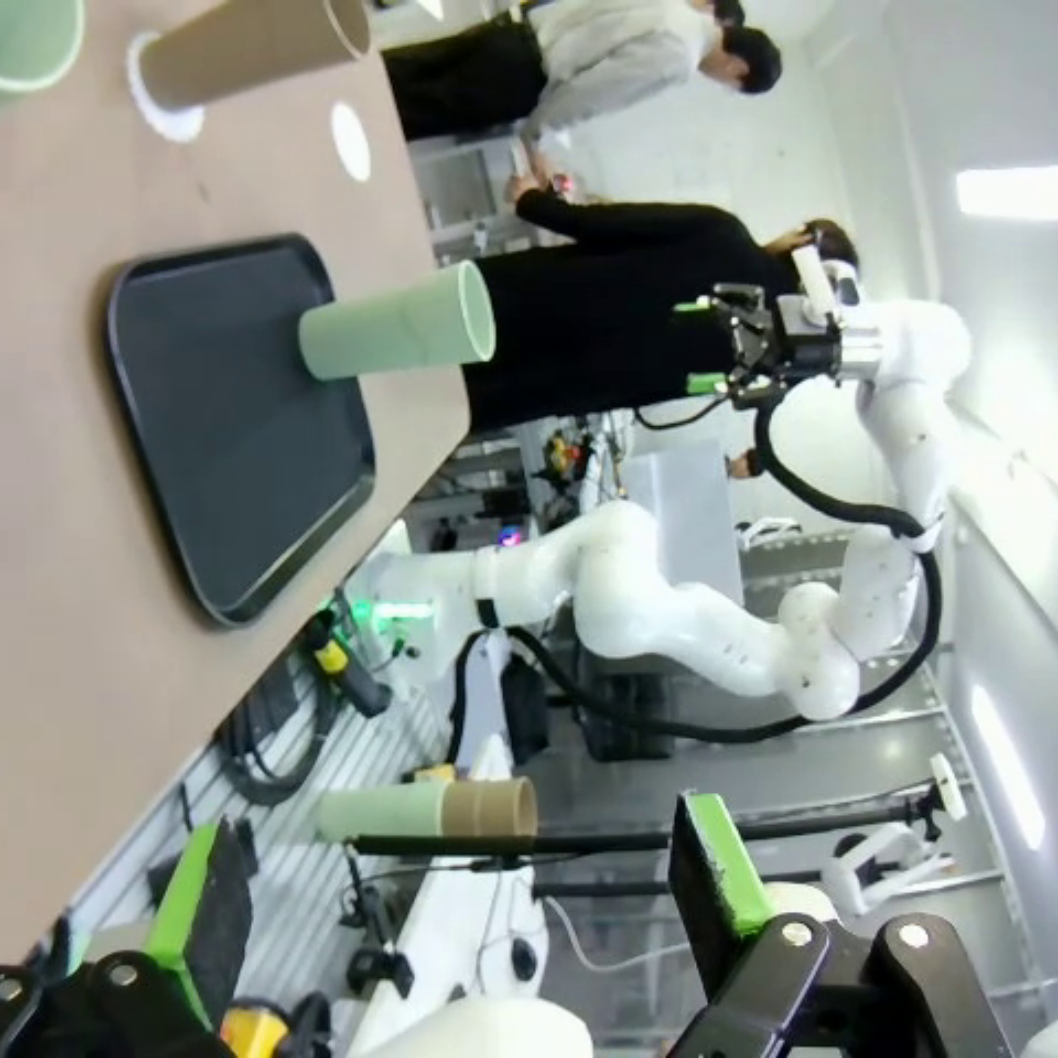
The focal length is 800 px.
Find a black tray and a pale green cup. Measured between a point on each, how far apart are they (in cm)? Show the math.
Black tray: pixel (254, 450), depth ≈ 61.4 cm
Pale green cup: pixel (437, 320), depth ≈ 64.2 cm
Gap in the image plane ≈ 18.1 cm
Depth gap = 64.2 - 61.4 = 2.8 cm
Straight-line distance = sqrt(gap in the image plane^2 + depth gap^2) = sqrt(18.1^2 + 2.8^2) = 18.3 cm
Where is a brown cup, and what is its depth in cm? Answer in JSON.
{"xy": [481, 810], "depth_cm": 83.6}
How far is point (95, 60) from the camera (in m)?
0.456
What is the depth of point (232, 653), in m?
0.555
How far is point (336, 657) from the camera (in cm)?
92.9
